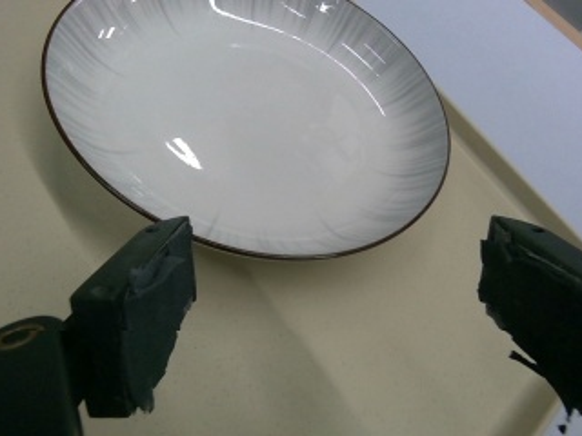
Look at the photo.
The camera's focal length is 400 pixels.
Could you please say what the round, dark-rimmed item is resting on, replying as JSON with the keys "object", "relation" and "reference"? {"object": "round, dark-rimmed dish", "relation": "on", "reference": "beige tray-like surface"}
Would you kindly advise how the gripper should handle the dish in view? Grip it gently by the rim and keep it level, as it looks smooth and breakable.
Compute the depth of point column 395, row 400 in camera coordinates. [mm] Roughly 154 mm
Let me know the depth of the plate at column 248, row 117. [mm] Roughly 207 mm
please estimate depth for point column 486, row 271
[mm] Roughly 90 mm
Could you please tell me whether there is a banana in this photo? No, there isn't.
